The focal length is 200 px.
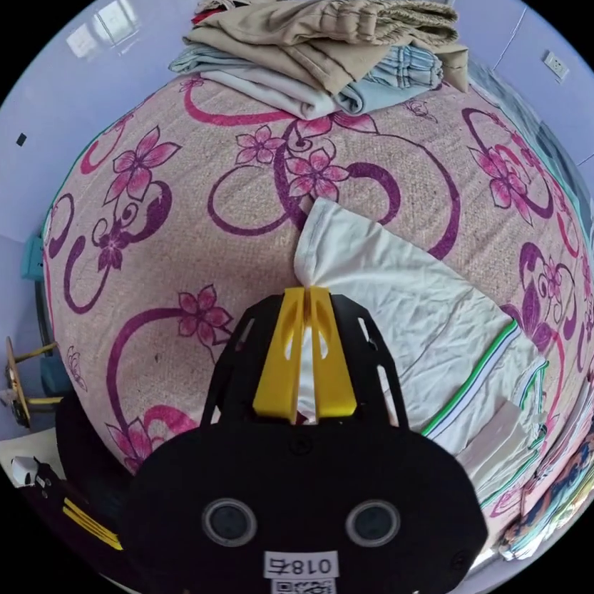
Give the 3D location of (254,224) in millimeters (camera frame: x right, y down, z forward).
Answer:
(-42, -70, 187)

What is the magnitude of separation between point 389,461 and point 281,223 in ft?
0.621

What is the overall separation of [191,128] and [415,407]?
1.458 feet

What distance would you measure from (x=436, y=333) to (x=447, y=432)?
12.4cm

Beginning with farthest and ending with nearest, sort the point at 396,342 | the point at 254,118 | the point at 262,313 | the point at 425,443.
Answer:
1. the point at 254,118
2. the point at 396,342
3. the point at 262,313
4. the point at 425,443

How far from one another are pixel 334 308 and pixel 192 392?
176mm

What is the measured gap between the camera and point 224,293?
0.184 meters

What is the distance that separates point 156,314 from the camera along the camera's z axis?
0.616 feet

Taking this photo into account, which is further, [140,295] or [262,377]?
[140,295]

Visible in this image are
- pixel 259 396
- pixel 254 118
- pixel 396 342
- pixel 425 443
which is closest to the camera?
pixel 425 443

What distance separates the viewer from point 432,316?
163 millimetres

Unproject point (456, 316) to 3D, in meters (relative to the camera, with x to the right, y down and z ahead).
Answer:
(0.159, 0.020, 0.161)

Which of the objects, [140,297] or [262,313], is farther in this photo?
[140,297]

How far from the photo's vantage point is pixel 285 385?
68 millimetres

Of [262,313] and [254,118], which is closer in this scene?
[262,313]

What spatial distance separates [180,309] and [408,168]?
0.294 m

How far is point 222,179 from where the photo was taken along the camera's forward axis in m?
0.194

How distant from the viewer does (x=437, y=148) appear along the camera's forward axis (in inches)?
7.11

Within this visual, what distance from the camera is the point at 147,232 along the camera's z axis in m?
0.196

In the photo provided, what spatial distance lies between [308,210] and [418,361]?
178 millimetres

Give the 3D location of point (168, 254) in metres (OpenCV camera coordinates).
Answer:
(-0.140, -0.046, 0.192)

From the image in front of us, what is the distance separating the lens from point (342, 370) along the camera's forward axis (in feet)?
0.235

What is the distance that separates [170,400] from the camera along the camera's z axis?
7.12 inches
